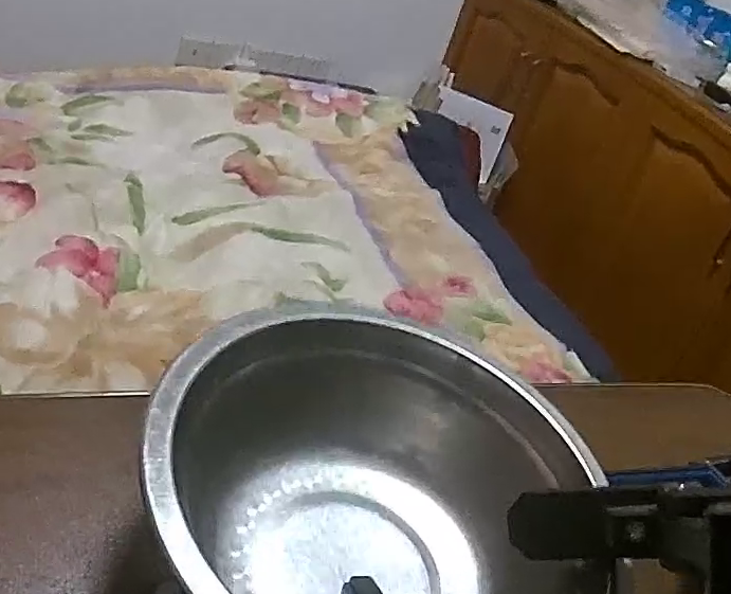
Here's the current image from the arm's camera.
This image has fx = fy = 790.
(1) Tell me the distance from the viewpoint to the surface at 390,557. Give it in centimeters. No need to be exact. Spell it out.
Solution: twenty-one centimetres
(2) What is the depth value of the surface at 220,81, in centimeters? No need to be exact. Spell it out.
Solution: one hundred twenty-two centimetres
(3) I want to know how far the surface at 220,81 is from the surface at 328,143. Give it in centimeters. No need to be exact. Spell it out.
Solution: twenty-two centimetres
